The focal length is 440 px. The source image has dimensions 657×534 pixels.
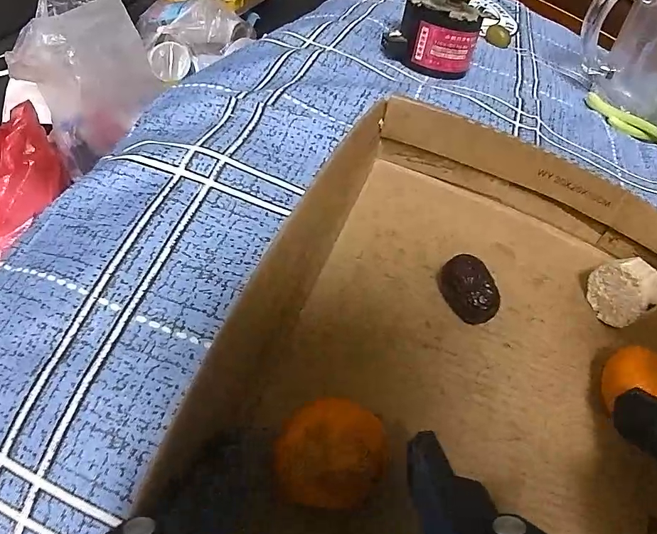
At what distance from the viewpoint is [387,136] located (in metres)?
0.207

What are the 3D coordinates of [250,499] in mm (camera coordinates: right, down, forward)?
(-24, 70, 117)

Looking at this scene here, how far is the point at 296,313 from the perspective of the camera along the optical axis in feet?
0.513

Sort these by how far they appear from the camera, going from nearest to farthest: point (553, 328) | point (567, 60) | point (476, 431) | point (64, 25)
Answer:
1. point (476, 431)
2. point (553, 328)
3. point (567, 60)
4. point (64, 25)

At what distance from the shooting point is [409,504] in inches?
4.70

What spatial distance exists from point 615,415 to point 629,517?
0.146 feet

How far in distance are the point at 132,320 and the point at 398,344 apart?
98 mm

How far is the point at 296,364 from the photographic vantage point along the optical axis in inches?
5.78

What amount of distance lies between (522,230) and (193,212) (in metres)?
0.155

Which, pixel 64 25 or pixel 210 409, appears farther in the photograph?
pixel 64 25

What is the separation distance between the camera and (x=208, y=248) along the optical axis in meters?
0.173

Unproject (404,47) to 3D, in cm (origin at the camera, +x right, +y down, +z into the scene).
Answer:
(5.5, -16.3, 29.1)

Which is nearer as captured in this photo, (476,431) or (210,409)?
(210,409)

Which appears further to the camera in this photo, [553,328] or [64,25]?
[64,25]

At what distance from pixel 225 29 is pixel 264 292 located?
2.611 ft

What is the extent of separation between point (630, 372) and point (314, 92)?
0.213 m

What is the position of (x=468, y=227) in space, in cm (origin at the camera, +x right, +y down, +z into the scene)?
(6.5, -1.9, 19.7)

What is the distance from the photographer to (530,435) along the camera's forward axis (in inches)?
5.39

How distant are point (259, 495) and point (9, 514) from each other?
0.281 ft

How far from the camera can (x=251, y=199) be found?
19.0 centimetres

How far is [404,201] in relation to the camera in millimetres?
203

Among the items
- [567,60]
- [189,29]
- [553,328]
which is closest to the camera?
[553,328]

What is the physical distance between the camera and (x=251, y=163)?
0.658 ft
